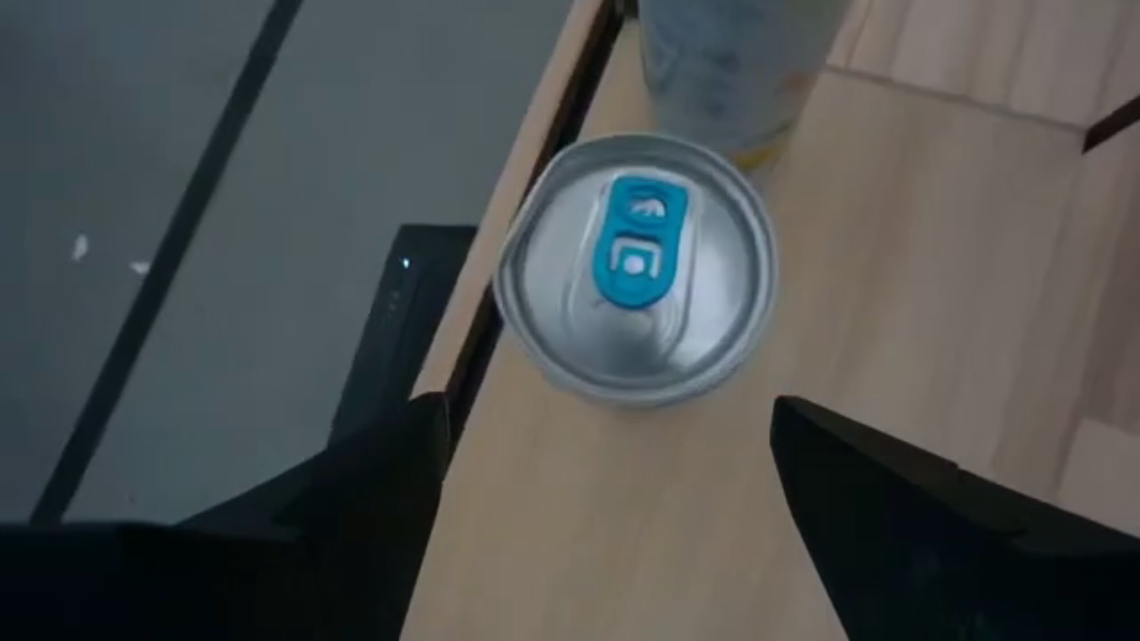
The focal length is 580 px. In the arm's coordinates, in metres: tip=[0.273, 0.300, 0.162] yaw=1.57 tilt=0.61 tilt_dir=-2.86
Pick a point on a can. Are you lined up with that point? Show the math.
Can: at (635, 275)
Going straight down, the gripper lands at: (626, 426)
Error right in the image ~ 0.004 m
Error up in the image ~ 0.025 m
Image right, in the arm's axes = (cos(yaw), sin(yaw)) = (cos(1.57), sin(1.57)) = (0.001, 1.000)
Image up, in the arm's axes = (-sin(yaw), cos(yaw)) = (-1.000, 0.001)
Move = error right * image right + error up * image up = 0.004 * (0.001, 1.000) + 0.025 * (-1.000, 0.001) = (-0.025, 0.004) m
Target = tip + move = (0.273, 0.300) + (-0.025, 0.004) = (0.248, 0.304) m
Length of the move = sqrt((-0.025)**2 + 0.004**2) = 0.025 m
Lined up (within 0.02 m)? 0.025 >= 0.02, so no
